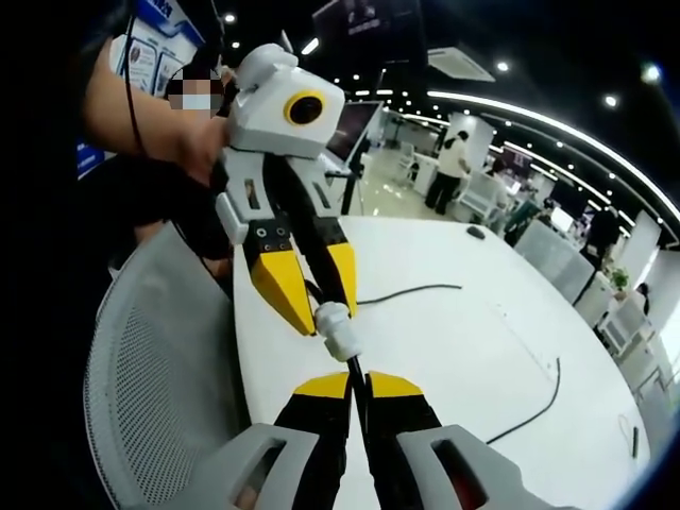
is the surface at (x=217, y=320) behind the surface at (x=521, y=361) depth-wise No.
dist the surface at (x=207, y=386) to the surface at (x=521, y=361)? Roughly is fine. Approximately 0.59 m.
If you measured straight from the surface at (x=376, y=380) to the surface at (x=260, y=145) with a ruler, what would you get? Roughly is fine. Estimated: 0.15 m.
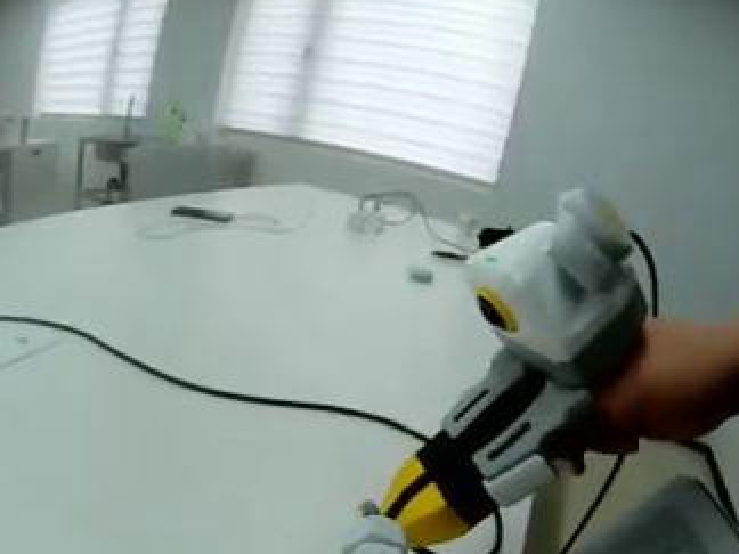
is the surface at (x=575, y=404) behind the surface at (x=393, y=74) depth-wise No.
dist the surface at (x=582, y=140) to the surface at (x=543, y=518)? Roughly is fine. Approximately 1.69 m.
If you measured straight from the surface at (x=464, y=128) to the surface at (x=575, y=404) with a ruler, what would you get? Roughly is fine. Estimated: 2.36 m.
